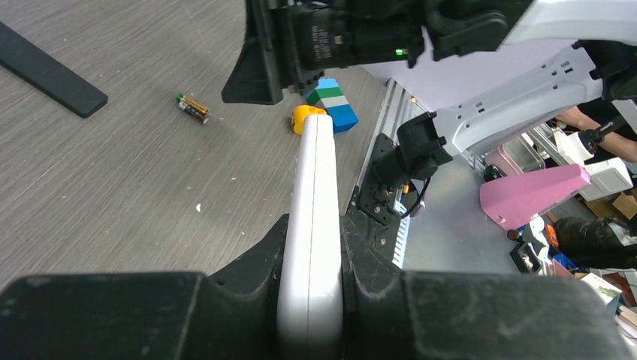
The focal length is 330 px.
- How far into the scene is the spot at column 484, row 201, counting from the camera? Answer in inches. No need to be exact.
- Estimated at 30 inches.
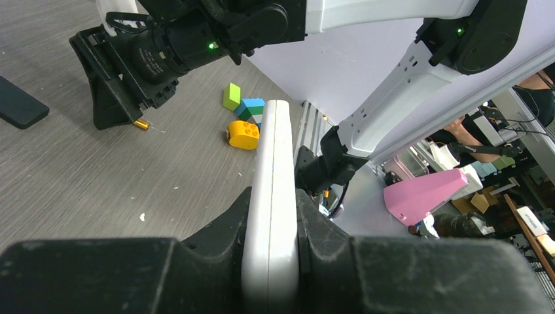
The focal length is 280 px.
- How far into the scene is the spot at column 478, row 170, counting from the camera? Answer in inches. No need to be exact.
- Estimated at 160 inches.
